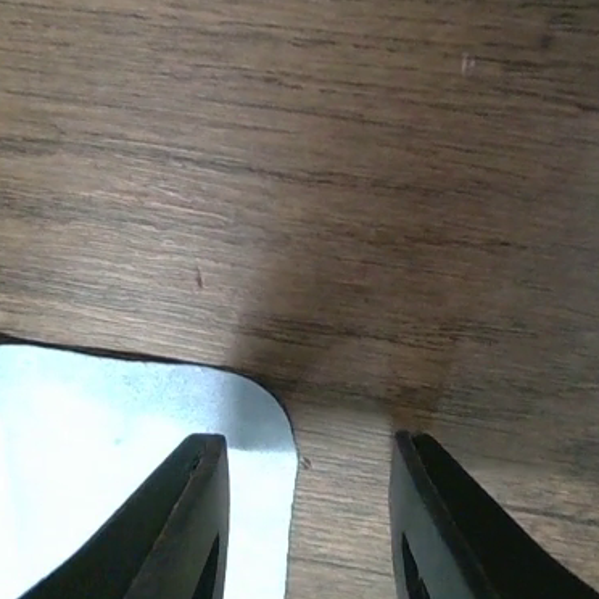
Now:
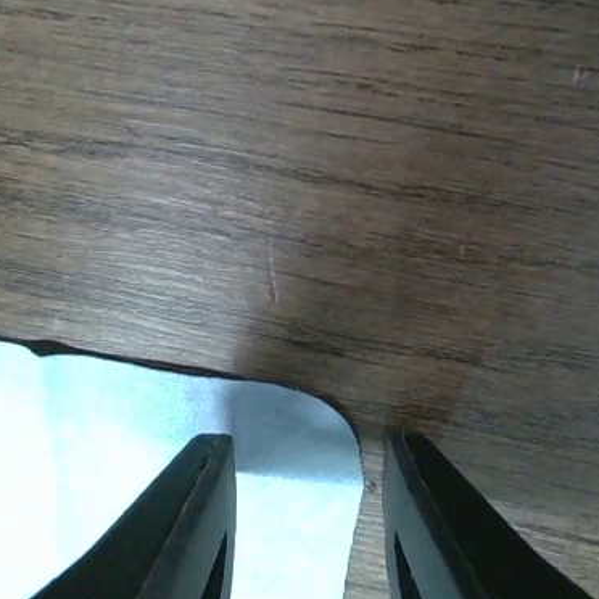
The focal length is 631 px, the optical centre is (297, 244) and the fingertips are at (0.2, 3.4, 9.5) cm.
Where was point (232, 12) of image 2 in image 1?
[144, 13]
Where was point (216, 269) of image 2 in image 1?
[146, 258]
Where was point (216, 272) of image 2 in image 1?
[146, 261]
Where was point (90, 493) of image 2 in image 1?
[43, 478]
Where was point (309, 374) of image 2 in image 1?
[239, 355]
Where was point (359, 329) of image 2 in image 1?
[283, 311]
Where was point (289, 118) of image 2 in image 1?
[203, 112]
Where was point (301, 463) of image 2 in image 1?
[237, 441]
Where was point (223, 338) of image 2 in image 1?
[156, 324]
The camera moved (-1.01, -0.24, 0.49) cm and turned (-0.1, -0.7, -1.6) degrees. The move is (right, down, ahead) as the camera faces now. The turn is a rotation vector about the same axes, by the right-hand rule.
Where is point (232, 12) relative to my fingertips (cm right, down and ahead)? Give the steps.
Same point in image 1: (144, 13)
Lens distortion: small
Without the rotation = (144, 13) rotated by (0.1, 0.7, 1.6) degrees = (159, 8)
Disparity in x = 159 - 232 = -73 px
Pixels from centre = 159 - 297 = -138 px
Depth = (focal length * move right - pixels from centre * move ahead) / disparity = (631 * (-1.01) - (-138) * 0.49) / (-73) = (-637.31 - (-67.62)) / (-73) = -569.69 / (-73) = 7.8 cm
Right of the camera = (x - centre x) * depth / focal length = (232 - 297) * 7.8 / 631 = -0.8 cm
Down from the camera = (y - centre y) * depth / focal length = (12 - 244) * 7.8 / 631 = -2.9 cm
Offset = (right, down, depth) - fingertips = (-0.8, -2.9, 7.8) - (0.2, 3.4, 9.5) = (-1.0, -6.3, -1.7) cm
Would closing now pinch that exact spot? no
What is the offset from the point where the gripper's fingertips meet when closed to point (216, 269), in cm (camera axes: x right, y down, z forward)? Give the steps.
Same point in image 1: (146, 258)
Lens distortion: small
Without the rotation = (146, 258) rotated by (0.1, 0.7, 1.6) degrees = (154, 253)
Disparity in x = 154 - 216 = -62 px
Pixels from centre = 154 - 297 = -143 px
Depth = (focal length * move right - pixels from centre * move ahead) / disparity = (631 * (-1.01) - (-143) * 0.49) / (-62) = (-637.31 - (-70.07)) / (-62) = -567.24 / (-62) = 9.1 cm
Right of the camera = (x - centre x) * depth / focal length = (216 - 297) * 9.1 / 631 = -1.2 cm
Down from the camera = (y - centre y) * depth / focal length = (269 - 244) * 9.1 / 631 = 0.4 cm
Offset = (right, down, depth) - fingertips = (-1.2, 0.4, 9.1) - (0.2, 3.4, 9.5) = (-1.4, -3.0, -0.4) cm
Would closing now pinch that exact spot? no
